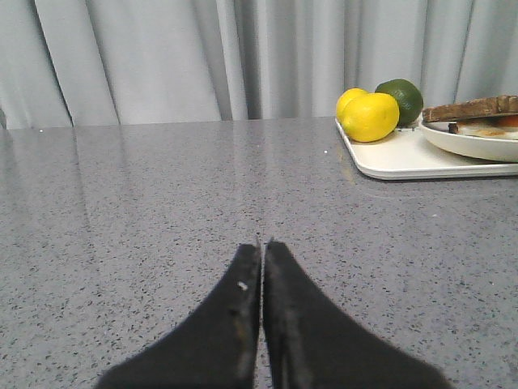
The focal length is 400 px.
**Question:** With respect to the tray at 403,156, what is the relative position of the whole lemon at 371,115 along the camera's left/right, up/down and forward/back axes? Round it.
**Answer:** Left by 3 cm, up by 5 cm, forward by 3 cm

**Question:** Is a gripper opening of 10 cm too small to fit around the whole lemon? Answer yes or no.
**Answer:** No

